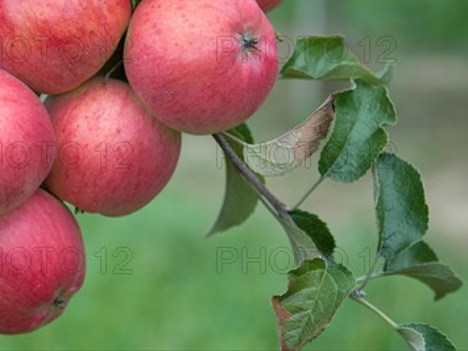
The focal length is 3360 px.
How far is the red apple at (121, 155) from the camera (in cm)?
150.2
